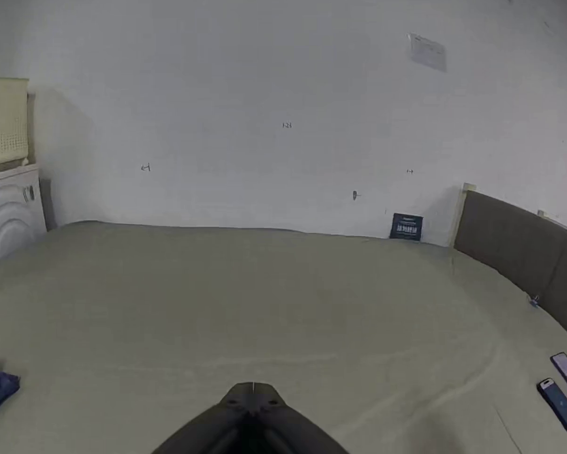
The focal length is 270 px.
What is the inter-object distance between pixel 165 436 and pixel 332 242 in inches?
36.31

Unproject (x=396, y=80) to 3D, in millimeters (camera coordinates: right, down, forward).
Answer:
(533, -703, 1086)

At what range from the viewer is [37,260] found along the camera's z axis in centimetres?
65.0

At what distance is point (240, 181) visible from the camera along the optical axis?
3.820 ft

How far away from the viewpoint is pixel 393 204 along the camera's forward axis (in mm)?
1238

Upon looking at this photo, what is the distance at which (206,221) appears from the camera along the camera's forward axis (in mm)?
1195

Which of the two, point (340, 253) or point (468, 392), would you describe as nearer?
point (468, 392)

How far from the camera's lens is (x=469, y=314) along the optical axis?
59.4 cm

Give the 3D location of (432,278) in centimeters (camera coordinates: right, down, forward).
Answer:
(50.4, 15.3, 80.2)

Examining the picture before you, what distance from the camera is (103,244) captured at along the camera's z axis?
0.845m

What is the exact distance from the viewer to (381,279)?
2.505 feet

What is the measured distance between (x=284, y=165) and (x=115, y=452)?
3.691 feet

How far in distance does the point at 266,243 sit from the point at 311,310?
0.444m

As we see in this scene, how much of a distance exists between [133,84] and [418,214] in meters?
1.492

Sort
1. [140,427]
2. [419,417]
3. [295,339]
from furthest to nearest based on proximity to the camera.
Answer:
1. [295,339]
2. [419,417]
3. [140,427]

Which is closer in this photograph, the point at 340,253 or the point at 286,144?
the point at 340,253

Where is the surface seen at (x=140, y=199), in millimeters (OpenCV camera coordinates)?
(-671, -151, 1147)

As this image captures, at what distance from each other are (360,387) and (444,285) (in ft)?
1.841

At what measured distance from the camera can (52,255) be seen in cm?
70.0

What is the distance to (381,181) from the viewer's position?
1.207 metres

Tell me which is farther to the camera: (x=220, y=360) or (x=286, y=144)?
(x=286, y=144)

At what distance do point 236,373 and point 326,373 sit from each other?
0.490ft

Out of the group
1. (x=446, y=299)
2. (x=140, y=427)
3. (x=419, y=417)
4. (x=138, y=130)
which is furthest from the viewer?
(x=138, y=130)
